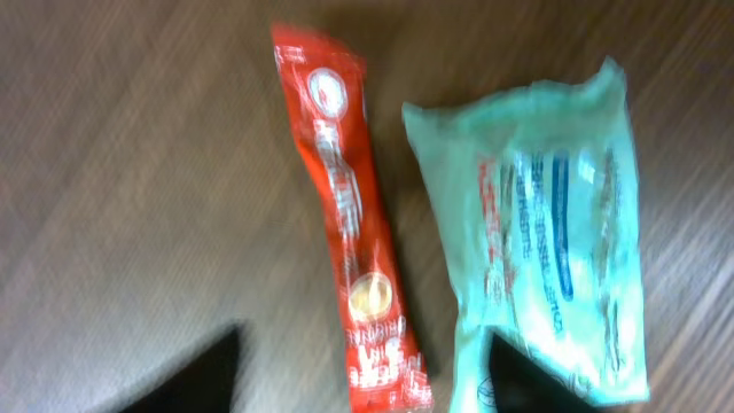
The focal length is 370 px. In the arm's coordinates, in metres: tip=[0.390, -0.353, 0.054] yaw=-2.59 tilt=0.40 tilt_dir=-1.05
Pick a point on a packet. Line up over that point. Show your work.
Packet: pixel (525, 154)
Spot straight below the gripper: (362, 289)
Error right in the picture ≈ 0.054 m
Error up in the picture ≈ 0.051 m
Picture right, in the arm's axes = (cos(yaw), sin(yaw)) = (cos(-2.59), sin(-2.59)) = (-0.852, -0.524)
Picture up, in the arm's axes = (-sin(yaw), cos(yaw)) = (0.524, -0.852)
Move = error right × picture right + error up × picture up = 0.054 × (-0.852, -0.524) + 0.051 × (0.524, -0.852) = (-0.019, -0.072) m
Goal = tip + move = (0.390, -0.353) + (-0.019, -0.072) = (0.371, -0.425) m
Distance to move = √((-0.019)² + (-0.072)²) = 0.074 m
Lined up before the move (within 0.02 m)? 0.074 ≥ 0.02, so no
